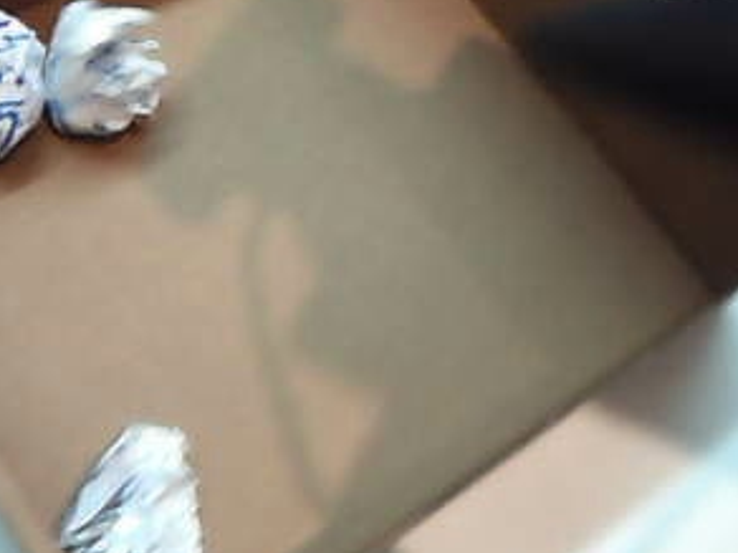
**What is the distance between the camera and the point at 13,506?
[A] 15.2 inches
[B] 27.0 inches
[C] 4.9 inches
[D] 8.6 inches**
D

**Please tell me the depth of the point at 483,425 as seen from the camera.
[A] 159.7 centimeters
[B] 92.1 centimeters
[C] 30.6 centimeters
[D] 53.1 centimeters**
C

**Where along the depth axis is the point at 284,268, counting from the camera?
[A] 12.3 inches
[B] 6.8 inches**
A

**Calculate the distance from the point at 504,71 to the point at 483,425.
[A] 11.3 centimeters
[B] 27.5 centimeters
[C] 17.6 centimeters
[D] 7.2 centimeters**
A

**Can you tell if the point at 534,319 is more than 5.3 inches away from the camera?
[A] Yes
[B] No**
A

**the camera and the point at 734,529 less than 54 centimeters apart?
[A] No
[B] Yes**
B

